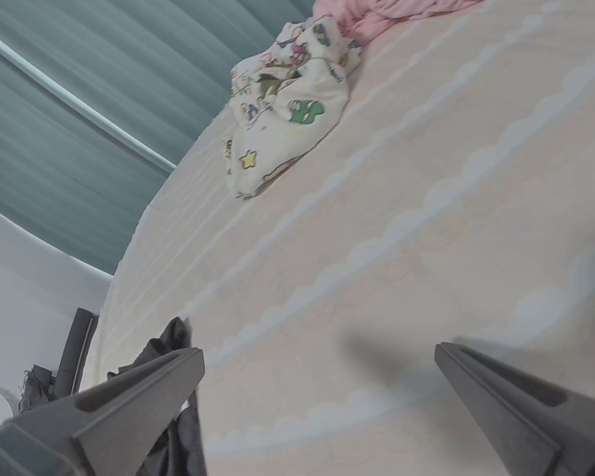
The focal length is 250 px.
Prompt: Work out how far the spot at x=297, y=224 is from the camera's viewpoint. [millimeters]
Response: 213 mm.

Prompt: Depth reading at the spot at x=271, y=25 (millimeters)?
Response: 1133 mm.

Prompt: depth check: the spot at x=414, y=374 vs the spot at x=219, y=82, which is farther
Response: The spot at x=219, y=82.

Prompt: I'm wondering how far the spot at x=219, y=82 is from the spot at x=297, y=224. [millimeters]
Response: 1502 mm.

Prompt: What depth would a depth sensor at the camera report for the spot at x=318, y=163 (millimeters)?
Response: 234 mm.

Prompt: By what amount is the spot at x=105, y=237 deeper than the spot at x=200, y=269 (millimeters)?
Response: 1680 mm.

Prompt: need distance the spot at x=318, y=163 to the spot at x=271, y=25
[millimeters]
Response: 1425 mm.

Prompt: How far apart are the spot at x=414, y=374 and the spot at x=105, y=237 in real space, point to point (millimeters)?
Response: 2626 mm.

